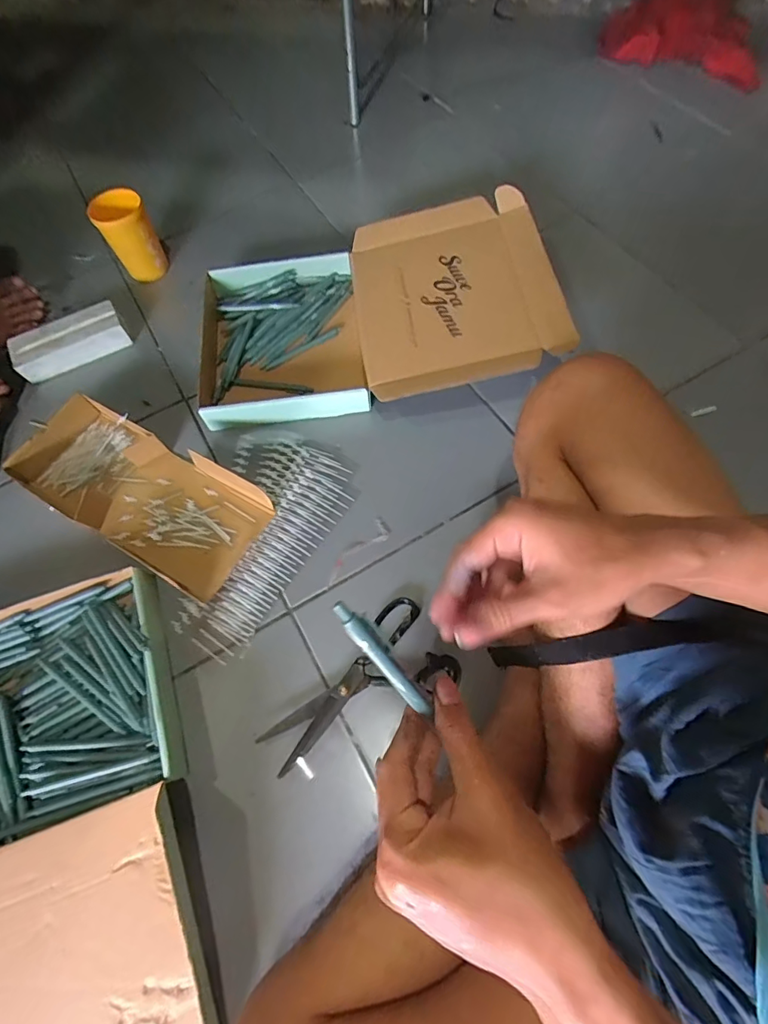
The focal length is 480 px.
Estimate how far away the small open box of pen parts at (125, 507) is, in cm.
68.1
